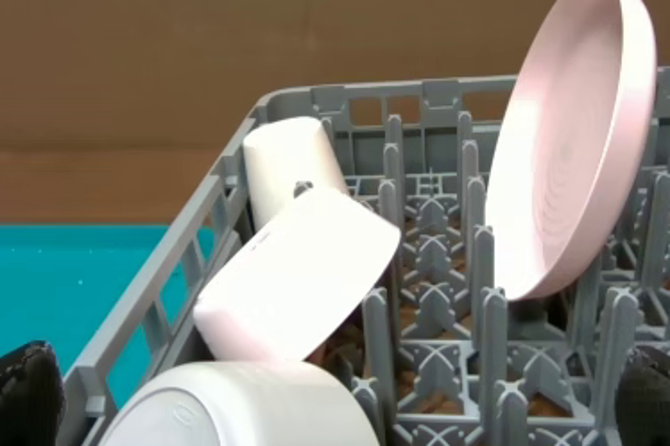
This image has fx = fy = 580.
The fingertips would come level with the pink plate seen at 579,111 after a forward move of 25.3 cm.
To line up with the small white cup seen at 289,153, the gripper must shift left.
To be level with the small white cup seen at 289,153, the gripper must still advance 27.8 cm.
Centering the tool tip on the pink plate seen at 579,111 calls for a sideways translation of 14.1 cm to the right.
